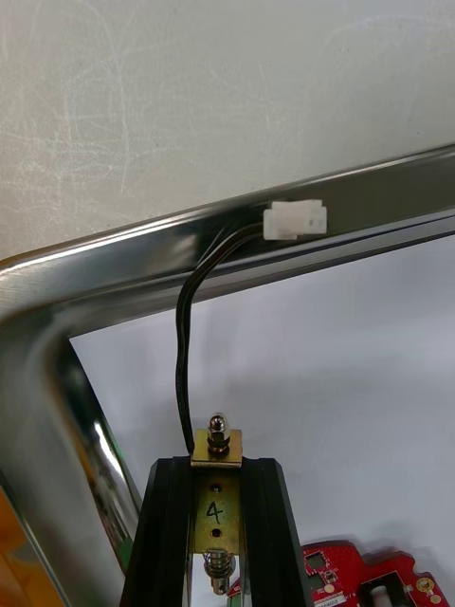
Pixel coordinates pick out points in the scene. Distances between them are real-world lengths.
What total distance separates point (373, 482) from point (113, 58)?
5.94 inches

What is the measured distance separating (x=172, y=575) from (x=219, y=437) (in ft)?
0.110

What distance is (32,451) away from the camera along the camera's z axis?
4.02 inches

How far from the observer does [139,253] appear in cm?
7.5

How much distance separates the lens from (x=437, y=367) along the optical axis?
0.376 feet

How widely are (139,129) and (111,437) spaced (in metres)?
0.095

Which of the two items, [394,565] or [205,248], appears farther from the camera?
[394,565]

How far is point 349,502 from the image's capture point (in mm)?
129

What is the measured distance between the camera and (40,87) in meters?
0.094

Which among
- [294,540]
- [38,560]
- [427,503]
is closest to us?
[294,540]

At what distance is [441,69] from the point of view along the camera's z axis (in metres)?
0.092

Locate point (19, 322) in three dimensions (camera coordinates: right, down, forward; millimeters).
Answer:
(-47, 7, 88)

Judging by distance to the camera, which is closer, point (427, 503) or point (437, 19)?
point (437, 19)

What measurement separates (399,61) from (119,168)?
7.6 centimetres

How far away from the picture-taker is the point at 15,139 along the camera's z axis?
0.097 m

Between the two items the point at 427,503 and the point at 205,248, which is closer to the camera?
the point at 205,248

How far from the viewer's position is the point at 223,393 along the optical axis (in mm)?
117

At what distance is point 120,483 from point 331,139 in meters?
0.125

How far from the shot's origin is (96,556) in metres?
0.117

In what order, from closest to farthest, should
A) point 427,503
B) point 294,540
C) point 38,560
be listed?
point 294,540, point 38,560, point 427,503

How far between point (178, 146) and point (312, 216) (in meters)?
0.045

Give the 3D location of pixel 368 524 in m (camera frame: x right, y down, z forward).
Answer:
(0.054, 0.083, 0.132)

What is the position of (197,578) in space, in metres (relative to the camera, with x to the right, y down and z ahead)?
(-0.008, 0.108, 0.141)
